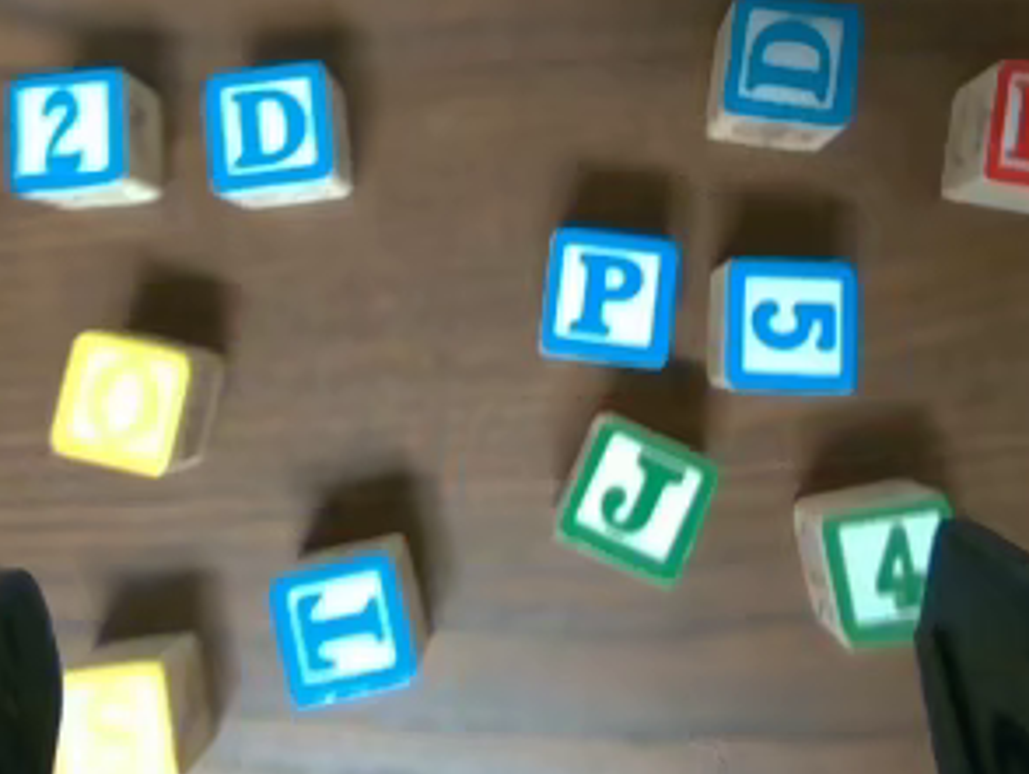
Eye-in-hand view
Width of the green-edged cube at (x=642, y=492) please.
Around 3.1 centimeters.
